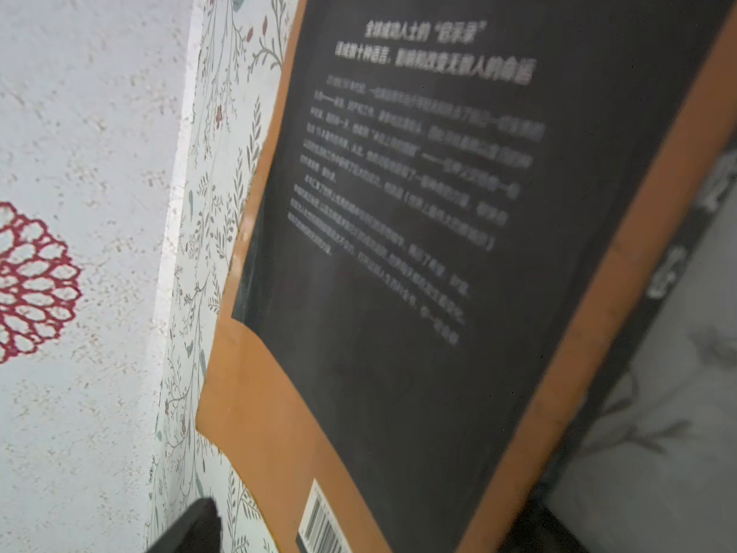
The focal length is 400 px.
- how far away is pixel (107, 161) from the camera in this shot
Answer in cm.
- 38.0 cm
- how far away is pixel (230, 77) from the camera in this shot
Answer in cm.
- 27.9 cm
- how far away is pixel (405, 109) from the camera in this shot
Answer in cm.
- 10.3 cm
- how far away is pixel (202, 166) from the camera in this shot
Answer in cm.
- 32.8 cm
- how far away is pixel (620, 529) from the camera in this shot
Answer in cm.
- 8.0 cm
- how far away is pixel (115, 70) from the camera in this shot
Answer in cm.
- 35.4 cm
